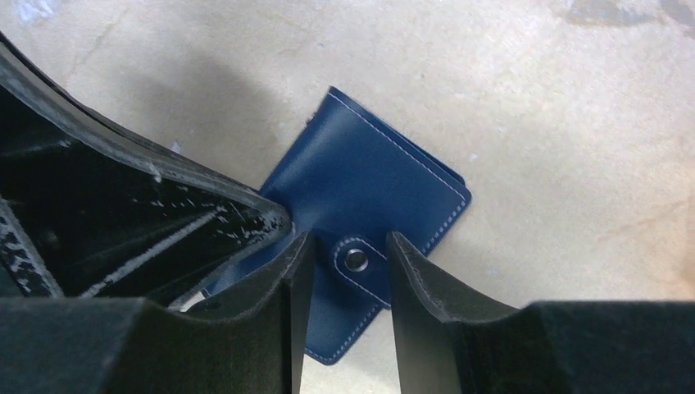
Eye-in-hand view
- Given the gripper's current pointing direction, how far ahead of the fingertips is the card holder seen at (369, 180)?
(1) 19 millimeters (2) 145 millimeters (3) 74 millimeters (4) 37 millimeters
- (1)
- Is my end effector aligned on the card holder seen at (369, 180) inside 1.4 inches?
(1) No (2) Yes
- (2)
